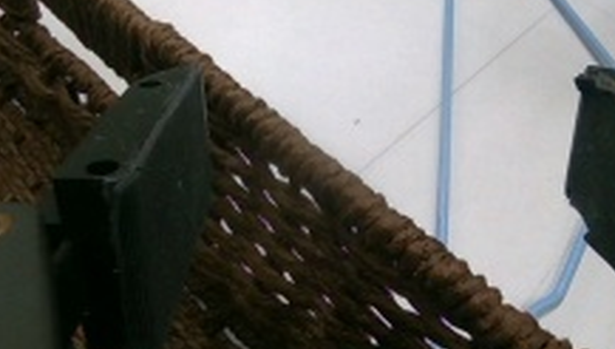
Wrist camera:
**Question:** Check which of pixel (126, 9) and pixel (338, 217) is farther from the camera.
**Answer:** pixel (126, 9)

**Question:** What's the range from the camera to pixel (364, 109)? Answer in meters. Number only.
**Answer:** 0.305

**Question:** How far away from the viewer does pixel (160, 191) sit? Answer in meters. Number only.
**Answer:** 0.089

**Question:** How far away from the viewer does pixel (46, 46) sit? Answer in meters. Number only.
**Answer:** 0.234

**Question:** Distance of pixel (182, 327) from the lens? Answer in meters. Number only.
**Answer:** 0.230

